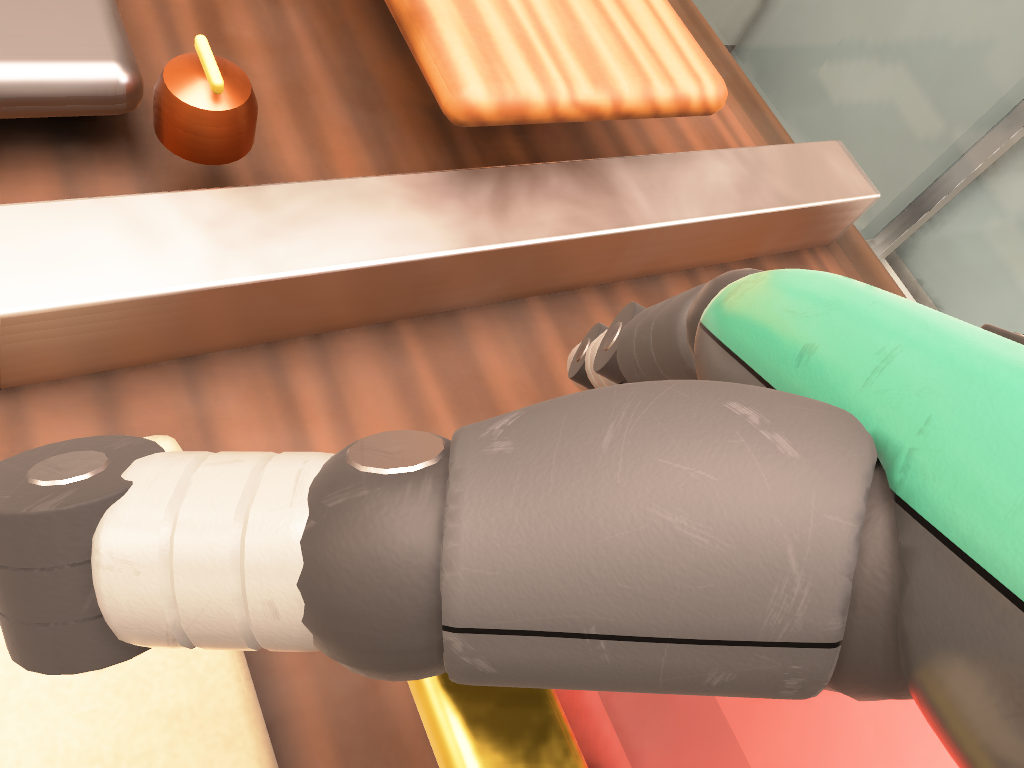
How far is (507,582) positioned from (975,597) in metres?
0.045

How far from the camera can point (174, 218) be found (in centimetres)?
25.6

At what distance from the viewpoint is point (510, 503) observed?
8.9cm

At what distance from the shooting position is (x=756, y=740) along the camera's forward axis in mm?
179

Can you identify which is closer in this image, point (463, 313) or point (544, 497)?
point (544, 497)

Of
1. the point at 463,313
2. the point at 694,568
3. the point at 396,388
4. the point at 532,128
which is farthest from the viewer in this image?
the point at 532,128

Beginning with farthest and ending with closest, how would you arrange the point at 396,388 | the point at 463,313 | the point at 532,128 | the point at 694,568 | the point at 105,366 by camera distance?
the point at 532,128 → the point at 463,313 → the point at 396,388 → the point at 105,366 → the point at 694,568

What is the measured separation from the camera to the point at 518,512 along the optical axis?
0.089 m

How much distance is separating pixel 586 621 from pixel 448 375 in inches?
8.97

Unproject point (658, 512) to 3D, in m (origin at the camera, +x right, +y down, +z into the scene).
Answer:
(0.016, 0.014, 0.087)

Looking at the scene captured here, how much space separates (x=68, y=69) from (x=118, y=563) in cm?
24.2

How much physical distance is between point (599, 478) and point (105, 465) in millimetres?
63

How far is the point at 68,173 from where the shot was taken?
29.7 cm

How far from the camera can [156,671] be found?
213 millimetres

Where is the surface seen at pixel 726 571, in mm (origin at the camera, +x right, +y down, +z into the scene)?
(23, 20, 85)

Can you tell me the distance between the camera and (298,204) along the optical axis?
0.276 metres

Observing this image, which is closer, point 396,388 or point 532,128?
point 396,388

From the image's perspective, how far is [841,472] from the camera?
0.088 m

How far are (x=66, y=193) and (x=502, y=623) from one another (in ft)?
0.908

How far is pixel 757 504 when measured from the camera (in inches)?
3.39

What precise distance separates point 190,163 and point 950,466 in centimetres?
30.8

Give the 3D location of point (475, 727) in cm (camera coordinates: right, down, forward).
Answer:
(-0.6, 5.3, 12.5)

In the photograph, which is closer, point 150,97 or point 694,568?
point 694,568
